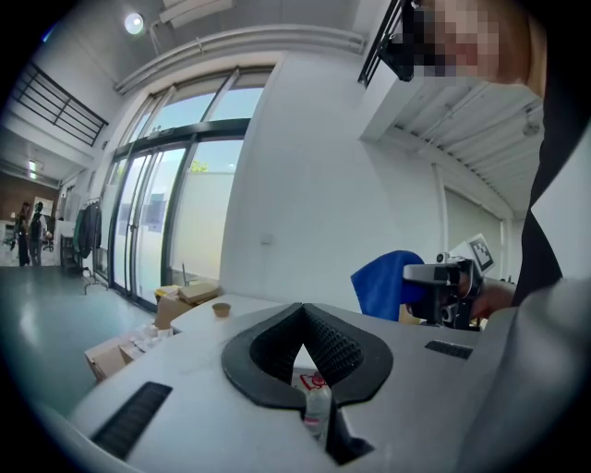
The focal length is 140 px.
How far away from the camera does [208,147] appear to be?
1.51m

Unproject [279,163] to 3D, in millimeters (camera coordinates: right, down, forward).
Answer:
(-178, -658, 1172)

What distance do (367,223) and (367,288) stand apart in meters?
1.11

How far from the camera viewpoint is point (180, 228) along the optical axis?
4.658ft

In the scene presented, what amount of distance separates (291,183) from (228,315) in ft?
3.59

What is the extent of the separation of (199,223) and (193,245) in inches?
10.79

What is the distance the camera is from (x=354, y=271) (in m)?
1.14

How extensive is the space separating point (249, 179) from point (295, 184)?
405 millimetres

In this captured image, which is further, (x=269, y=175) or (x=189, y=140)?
(x=189, y=140)

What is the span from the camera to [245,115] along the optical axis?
1499 millimetres

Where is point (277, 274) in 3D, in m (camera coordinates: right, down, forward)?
(-0.175, 0.319, 1.107)

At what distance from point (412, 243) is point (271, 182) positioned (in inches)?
58.45

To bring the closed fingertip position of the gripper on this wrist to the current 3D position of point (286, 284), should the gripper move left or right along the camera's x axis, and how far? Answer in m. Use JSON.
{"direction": "left", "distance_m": 0.109}

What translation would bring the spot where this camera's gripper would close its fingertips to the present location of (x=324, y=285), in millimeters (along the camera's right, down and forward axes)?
(205, 357, 1007)

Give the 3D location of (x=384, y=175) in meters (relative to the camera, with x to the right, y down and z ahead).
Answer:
(0.858, -0.602, 1.213)

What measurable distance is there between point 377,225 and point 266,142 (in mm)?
1305

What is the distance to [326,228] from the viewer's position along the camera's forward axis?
45.36 inches

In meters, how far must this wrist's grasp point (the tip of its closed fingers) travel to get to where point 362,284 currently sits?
0.14

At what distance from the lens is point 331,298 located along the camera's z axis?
1110mm

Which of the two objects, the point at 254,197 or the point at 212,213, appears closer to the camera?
the point at 254,197

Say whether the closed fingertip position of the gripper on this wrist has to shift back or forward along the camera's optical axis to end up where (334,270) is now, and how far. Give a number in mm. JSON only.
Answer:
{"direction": "forward", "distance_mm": 1021}

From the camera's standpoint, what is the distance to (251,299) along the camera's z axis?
1012mm

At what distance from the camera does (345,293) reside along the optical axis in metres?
1.12

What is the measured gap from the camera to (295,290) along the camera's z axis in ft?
3.61

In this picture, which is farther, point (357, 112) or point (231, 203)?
point (357, 112)
